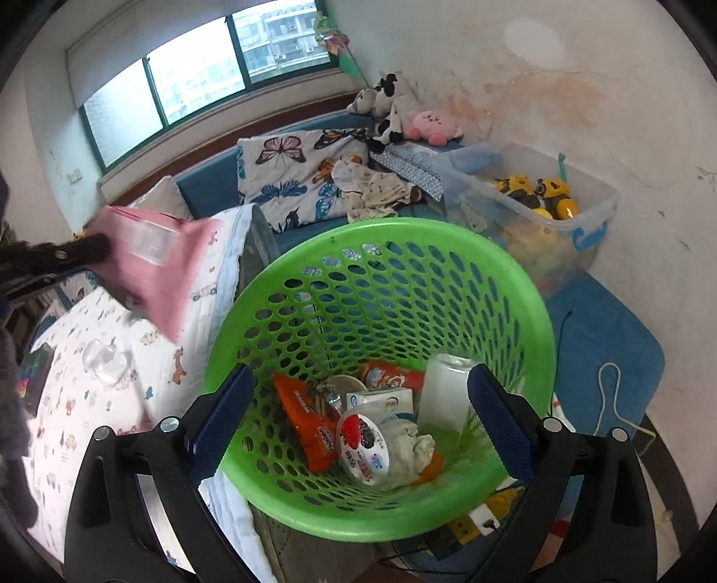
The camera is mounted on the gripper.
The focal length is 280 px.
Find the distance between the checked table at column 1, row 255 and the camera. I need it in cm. I can't spot any checked table.
Locate an orange wrapper and estimate the distance from the camera (cm). column 308, row 426, 23.7 centimetres
Please tell me the depth of the green basket at column 381, row 237 as seen from the camera. I need it in cm. 27.9 centimetres
Find the distance between the spot at column 448, row 125 and the camera. I need it in cm. 87.6 centimetres
Estimate the true distance between the spot at column 255, row 62 and the round lidded cup at column 363, row 444. I need it in cm. 222.8 centimetres
